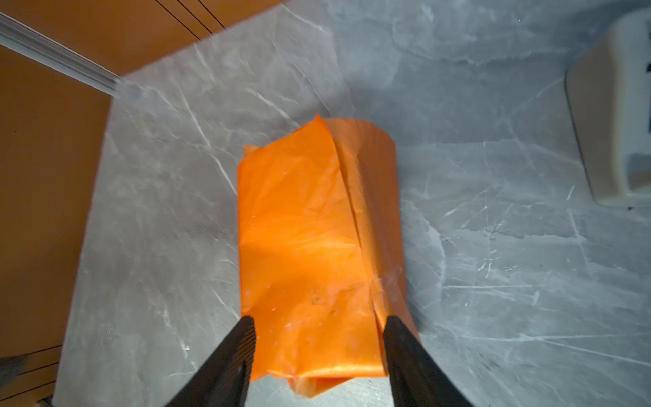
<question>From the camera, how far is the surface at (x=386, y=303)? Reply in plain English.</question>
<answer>The estimated depth of the surface at (x=386, y=303) from the camera is 6.3 in.</answer>
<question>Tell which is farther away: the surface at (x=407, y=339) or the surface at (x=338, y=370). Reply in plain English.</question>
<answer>Of the surface at (x=407, y=339) and the surface at (x=338, y=370), the one farther from the camera is the surface at (x=338, y=370).</answer>
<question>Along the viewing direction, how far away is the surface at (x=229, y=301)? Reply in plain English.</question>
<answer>The distance between the lens and the surface at (x=229, y=301) is 12.6 in.</answer>
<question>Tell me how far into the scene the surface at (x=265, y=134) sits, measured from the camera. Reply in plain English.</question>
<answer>The camera depth at the surface at (x=265, y=134) is 13.4 in.</answer>
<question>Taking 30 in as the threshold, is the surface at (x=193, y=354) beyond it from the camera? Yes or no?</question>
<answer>No</answer>
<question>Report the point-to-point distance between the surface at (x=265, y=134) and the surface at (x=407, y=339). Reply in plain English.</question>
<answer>From the surface at (x=265, y=134) to the surface at (x=407, y=339) it is 12.3 in.</answer>
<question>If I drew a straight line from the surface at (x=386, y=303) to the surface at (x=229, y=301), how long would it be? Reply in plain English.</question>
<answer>The vector from the surface at (x=386, y=303) to the surface at (x=229, y=301) has a length of 9.6 in.</answer>
